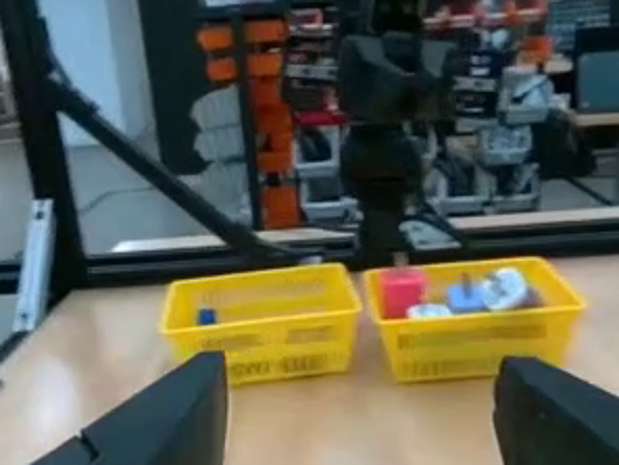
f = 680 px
From this vantage point, how far off is point (349, 236) (mm)? Digits only.

806

What's the camera depth reading for point (269, 205) (mm)? Digits only.

2762

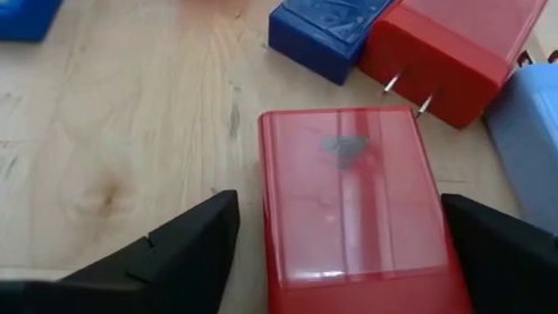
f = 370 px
From this vantage point, how far off is point (2, 110) (mm)? Digits only.

127

What's the camera depth reading for point (489, 232) (mm)? Digits only.

77

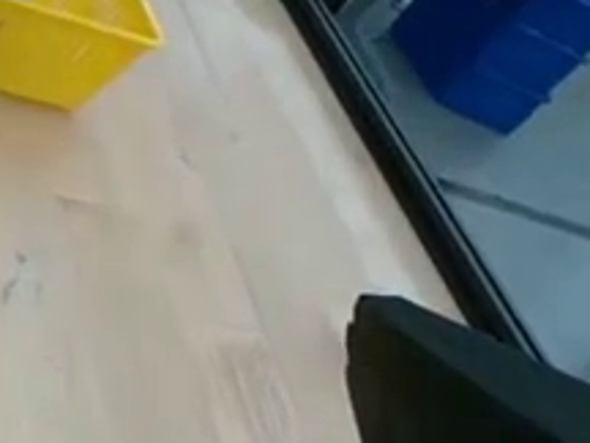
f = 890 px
From this vantage point, how far off is point (151, 345) (mm)? Digits only.

344

What's the camera depth reading for point (162, 12) (mm)? Digits only.

548

